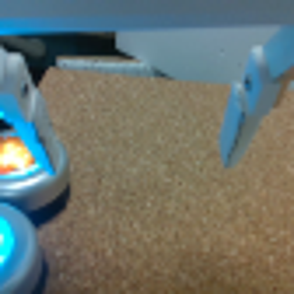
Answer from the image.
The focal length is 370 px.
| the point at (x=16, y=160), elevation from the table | 41 mm |
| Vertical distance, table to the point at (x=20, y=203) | 24 mm |
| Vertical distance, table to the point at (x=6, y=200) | 28 mm |
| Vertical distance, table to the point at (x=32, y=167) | 40 mm |
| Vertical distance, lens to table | 198 mm |
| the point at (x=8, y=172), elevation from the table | 39 mm |
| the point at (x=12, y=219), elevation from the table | 39 mm |
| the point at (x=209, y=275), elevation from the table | 0 mm |
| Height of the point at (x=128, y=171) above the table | 0 mm |
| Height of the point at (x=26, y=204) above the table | 22 mm |
